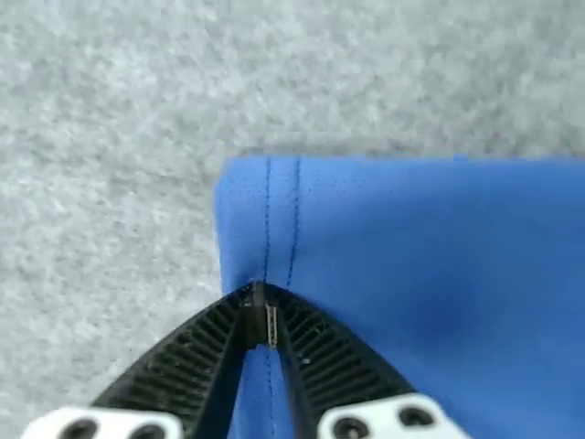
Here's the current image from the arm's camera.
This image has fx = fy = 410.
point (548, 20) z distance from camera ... 95 millimeters
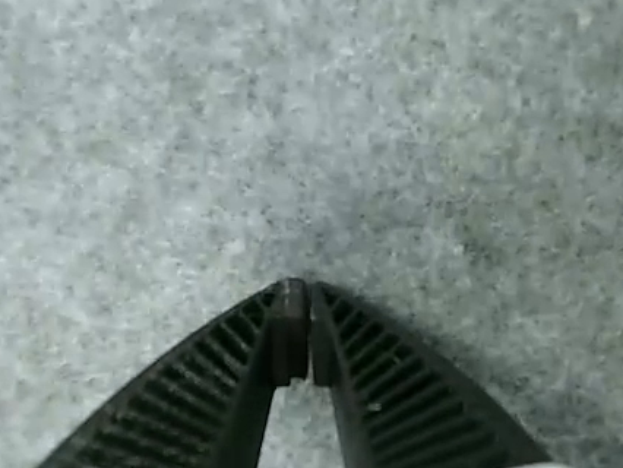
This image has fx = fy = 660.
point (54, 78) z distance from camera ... 136 millimeters
